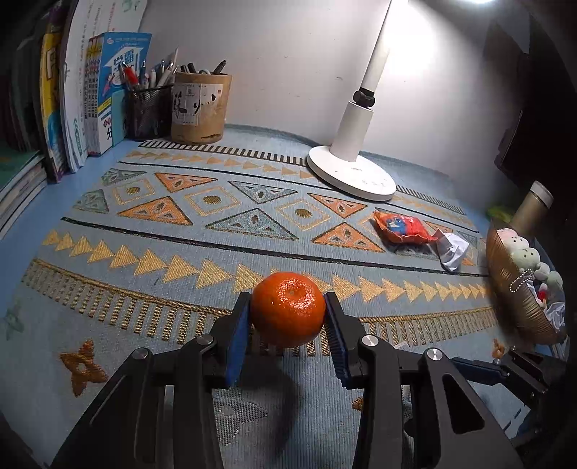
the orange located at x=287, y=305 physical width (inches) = 1.4
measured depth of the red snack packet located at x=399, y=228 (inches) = 9.2
